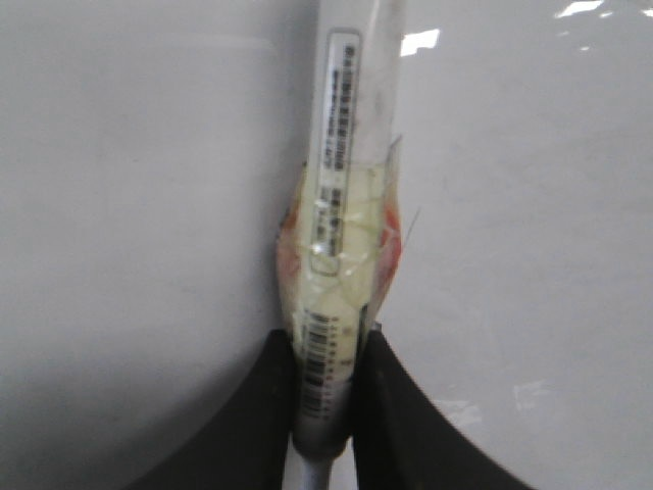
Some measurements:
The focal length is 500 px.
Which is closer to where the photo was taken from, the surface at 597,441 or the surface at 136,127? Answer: The surface at 136,127.
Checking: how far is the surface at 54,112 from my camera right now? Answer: About 10.9 cm.
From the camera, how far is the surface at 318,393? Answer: About 10.4 cm.
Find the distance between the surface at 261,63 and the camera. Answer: About 11.4 cm.
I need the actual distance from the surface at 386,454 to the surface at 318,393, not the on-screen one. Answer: About 3.2 cm.
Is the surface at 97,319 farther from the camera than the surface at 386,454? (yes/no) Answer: Yes.
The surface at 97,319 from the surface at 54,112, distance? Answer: About 4.9 cm.
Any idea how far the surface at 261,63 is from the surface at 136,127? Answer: About 3.1 cm.
